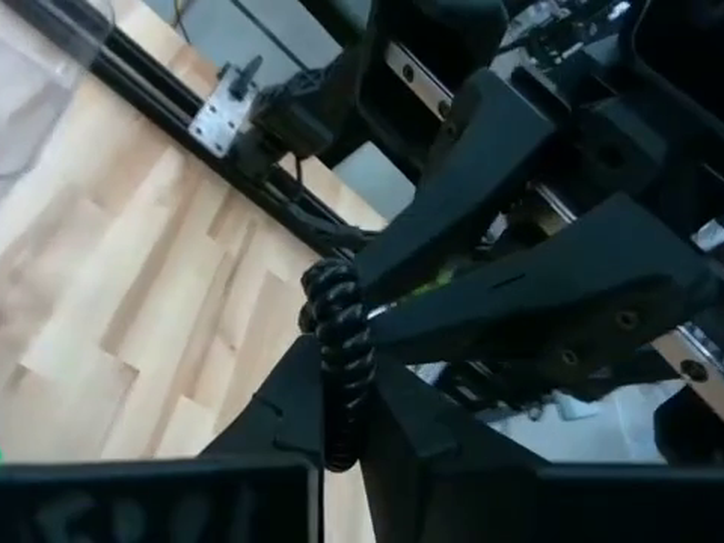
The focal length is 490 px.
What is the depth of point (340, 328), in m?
0.086
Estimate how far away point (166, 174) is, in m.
0.554
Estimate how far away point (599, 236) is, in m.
0.108
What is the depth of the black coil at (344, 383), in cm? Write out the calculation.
Actual span ≈ 3.7 cm
Edge pixels: (322, 260), (358, 457)
Span in the image = √((358 − 322)² + (457 − 260)²) = 200 px
Distance from the camera = focal length × actual span / span in the image = 490 × 3.7 / 200 = 9.1 cm
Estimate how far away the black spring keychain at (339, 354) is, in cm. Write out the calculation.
Actual span ≈ 3.7 cm
Edge pixels: (322, 260), (359, 457)
Span in the image = √((359 − 322)² + (457 − 260)²) = 200 px
Distance from the camera = focal length × actual span / span in the image = 490 × 3.7 / 200 = 9.1 cm
